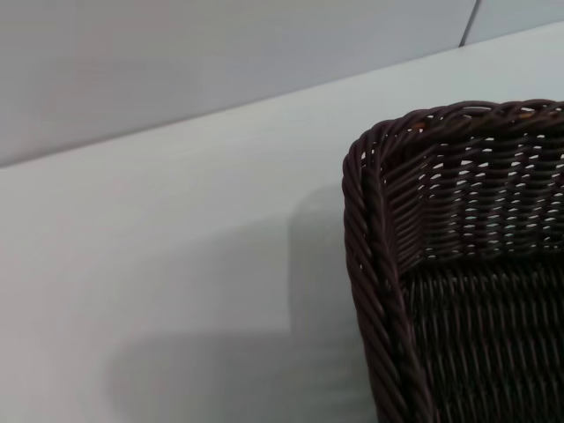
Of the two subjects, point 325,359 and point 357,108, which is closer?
point 325,359

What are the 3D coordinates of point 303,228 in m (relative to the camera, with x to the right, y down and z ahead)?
(0.020, 0.011, 0.390)

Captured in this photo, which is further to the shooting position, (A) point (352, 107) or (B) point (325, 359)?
(A) point (352, 107)

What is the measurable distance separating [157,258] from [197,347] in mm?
72

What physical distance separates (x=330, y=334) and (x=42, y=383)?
0.178 metres

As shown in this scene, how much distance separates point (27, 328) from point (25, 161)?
5.52 inches

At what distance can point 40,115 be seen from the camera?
0.387 metres

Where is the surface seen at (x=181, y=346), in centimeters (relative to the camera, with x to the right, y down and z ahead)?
(-5.9, 8.4, 34.0)

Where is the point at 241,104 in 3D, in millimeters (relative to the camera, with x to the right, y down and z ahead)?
(-30, -93, 454)

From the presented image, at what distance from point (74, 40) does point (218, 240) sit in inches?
6.34

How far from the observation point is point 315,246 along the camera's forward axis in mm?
382

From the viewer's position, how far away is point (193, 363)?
1.098 ft

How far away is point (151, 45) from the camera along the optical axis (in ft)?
1.210

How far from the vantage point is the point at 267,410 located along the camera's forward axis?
32.0 centimetres

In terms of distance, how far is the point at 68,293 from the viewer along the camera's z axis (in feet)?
1.176

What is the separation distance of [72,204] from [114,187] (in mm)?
32

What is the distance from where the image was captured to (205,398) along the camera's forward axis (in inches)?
12.71

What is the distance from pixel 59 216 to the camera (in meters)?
0.393

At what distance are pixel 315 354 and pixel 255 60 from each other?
0.225 metres

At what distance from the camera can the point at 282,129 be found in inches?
17.46
